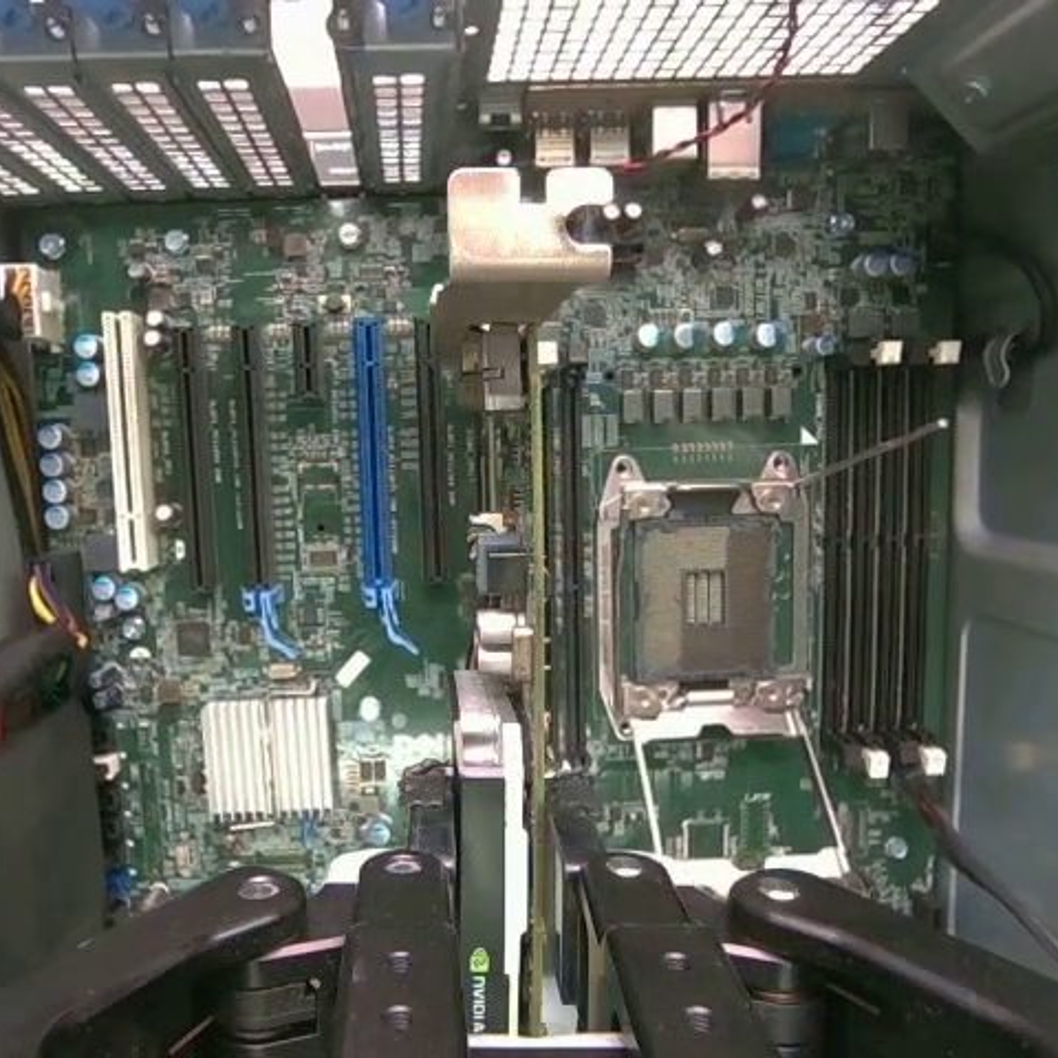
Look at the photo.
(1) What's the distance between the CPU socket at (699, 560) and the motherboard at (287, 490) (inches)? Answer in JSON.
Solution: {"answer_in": 5.7}
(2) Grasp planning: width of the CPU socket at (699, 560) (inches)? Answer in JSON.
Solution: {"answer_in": 3.0}
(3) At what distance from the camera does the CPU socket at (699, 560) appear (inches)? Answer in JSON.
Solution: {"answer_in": 12.0}
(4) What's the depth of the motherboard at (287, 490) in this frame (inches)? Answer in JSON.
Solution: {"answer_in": 11.8}
